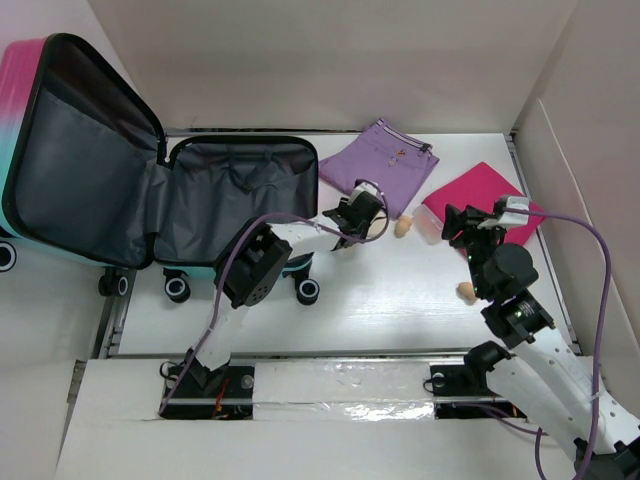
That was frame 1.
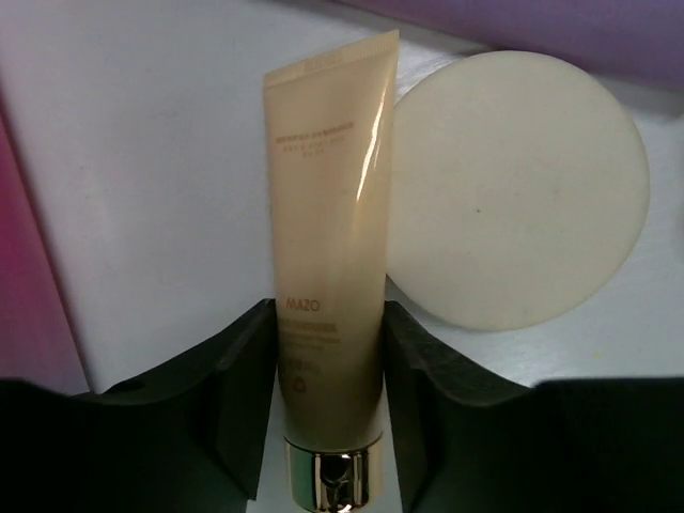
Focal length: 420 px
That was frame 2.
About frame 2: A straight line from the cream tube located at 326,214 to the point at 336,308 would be 2.8 centimeters long.
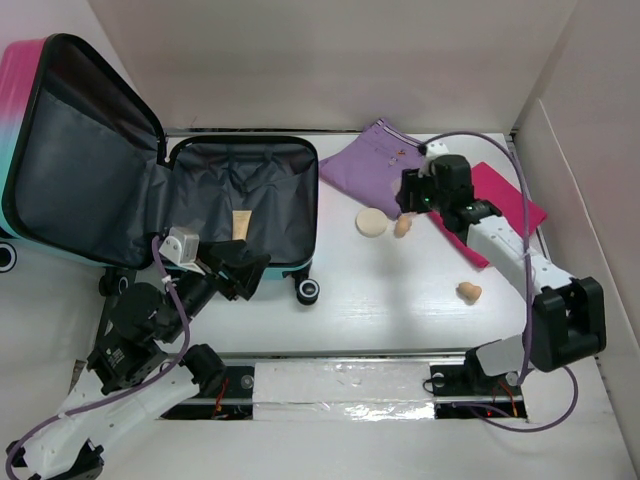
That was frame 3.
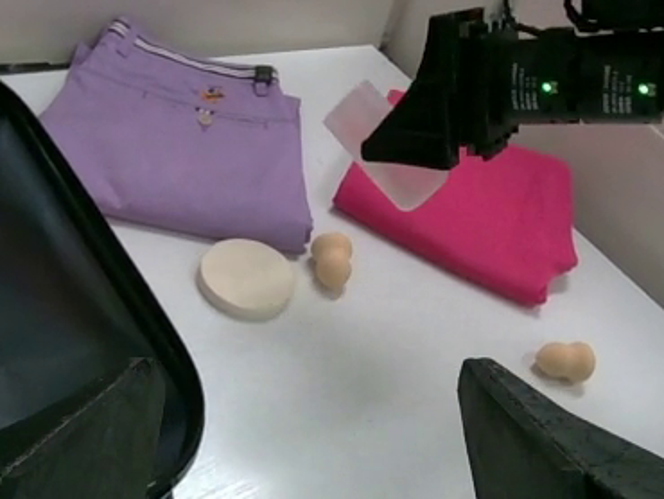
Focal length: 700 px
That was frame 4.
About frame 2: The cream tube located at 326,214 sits 12.4 centimeters from the camera.
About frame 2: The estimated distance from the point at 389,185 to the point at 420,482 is 8.3 centimeters.
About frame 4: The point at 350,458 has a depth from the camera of 53.7 centimeters.
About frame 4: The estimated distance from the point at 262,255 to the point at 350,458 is 20.8 centimeters.
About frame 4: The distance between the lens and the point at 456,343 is 66.9 centimeters.
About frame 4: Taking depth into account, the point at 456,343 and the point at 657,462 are 58.9 centimeters apart.
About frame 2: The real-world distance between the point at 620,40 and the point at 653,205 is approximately 5.4 centimeters.
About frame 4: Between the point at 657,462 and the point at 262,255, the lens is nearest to the point at 657,462.
